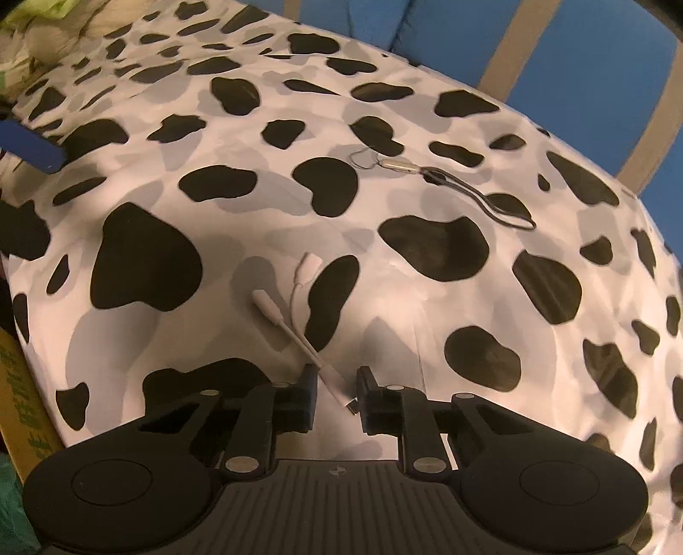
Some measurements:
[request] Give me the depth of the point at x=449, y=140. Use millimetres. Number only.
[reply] 311
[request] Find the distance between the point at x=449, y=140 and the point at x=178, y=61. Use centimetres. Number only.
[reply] 40.3
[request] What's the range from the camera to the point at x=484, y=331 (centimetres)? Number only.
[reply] 17.9
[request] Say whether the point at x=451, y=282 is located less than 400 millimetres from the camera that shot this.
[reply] yes
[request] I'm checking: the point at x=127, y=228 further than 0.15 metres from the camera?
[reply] yes
